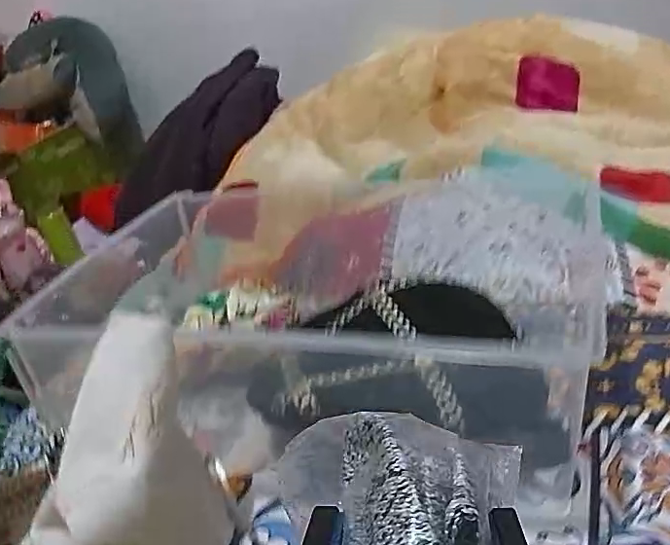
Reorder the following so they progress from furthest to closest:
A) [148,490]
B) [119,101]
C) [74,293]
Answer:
[119,101] > [74,293] > [148,490]

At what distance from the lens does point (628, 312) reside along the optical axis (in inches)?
12.09

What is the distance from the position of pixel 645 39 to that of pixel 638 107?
16.4 cm

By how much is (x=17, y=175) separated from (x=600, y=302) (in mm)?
1737

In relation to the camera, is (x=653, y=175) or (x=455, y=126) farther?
(x=455, y=126)

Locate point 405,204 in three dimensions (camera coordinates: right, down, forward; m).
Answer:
(0.051, -0.050, 0.443)

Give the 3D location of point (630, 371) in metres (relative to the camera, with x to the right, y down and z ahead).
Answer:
(0.138, 0.043, 0.256)

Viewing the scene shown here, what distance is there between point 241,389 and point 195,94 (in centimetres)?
101.5

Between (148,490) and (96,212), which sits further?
(96,212)

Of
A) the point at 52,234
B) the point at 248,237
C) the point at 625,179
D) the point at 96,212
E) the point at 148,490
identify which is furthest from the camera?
the point at 96,212

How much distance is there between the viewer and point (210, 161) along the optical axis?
964mm

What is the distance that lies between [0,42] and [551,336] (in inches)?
88.77

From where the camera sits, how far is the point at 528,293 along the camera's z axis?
35.2 centimetres

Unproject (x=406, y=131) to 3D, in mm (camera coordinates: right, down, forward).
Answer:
(94, -194, 806)

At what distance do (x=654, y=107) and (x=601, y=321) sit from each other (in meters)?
0.687

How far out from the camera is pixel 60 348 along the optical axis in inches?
9.48

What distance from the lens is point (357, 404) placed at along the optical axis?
200mm

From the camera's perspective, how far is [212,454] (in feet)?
0.812

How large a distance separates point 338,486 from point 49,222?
119.6 cm

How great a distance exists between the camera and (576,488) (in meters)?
0.202

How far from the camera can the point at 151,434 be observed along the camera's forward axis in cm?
18.1

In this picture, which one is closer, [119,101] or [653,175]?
[653,175]

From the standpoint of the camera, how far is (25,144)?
160.7 centimetres
